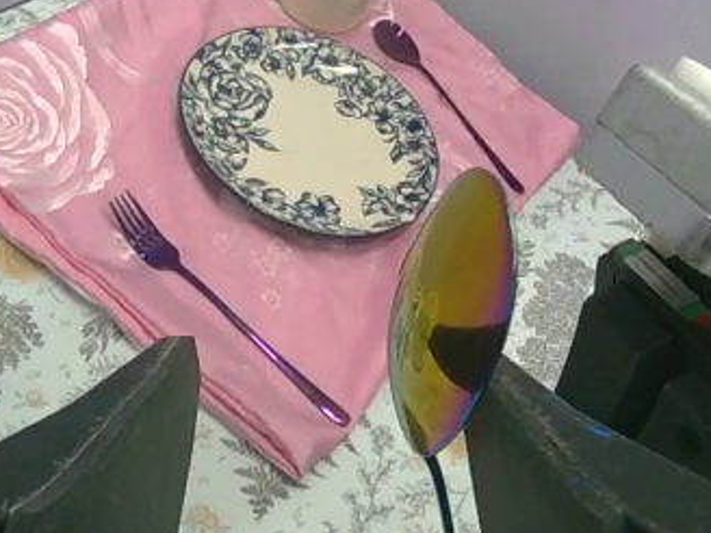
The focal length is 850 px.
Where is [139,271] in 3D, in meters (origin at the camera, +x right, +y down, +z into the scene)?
(-0.142, 0.004, 0.556)

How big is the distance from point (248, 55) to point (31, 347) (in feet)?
1.03

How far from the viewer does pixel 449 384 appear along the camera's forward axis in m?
0.13

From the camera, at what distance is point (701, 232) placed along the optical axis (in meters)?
0.16

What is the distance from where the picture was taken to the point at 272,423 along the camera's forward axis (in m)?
0.52

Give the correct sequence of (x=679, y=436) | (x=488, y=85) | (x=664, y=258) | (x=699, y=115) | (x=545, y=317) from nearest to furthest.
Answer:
(x=699, y=115) < (x=679, y=436) < (x=664, y=258) < (x=545, y=317) < (x=488, y=85)

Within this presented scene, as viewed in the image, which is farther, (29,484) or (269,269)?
(269,269)

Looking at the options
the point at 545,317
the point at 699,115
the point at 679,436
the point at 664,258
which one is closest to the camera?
the point at 699,115

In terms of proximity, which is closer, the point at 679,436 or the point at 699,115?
the point at 699,115

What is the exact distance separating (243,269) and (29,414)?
17.5 centimetres

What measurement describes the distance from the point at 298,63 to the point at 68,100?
0.21 meters

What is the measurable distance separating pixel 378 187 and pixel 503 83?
22.1 cm

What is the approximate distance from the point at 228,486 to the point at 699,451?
14.45 inches

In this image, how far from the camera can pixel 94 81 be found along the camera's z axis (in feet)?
2.02

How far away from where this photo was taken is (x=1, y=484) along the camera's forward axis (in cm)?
8.3

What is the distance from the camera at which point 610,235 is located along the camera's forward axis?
77.4 centimetres

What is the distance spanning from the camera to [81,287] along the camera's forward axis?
52.6cm

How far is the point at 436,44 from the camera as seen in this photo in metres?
0.82

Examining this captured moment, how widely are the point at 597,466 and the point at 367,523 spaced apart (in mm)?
458

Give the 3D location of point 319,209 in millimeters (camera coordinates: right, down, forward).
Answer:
(-27, -43, 642)

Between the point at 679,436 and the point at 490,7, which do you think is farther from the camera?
the point at 490,7

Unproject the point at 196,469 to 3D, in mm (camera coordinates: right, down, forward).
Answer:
(-94, 120, 503)

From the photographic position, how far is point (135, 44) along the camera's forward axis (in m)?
0.65
